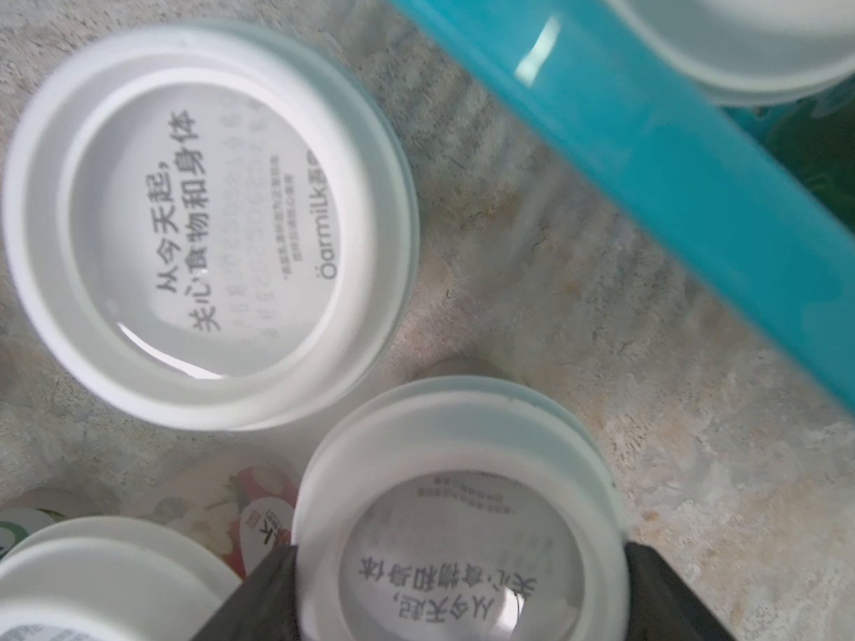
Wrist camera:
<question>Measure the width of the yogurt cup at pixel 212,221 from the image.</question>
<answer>2.8 inches</answer>
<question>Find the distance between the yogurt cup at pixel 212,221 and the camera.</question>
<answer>3.4 inches</answer>
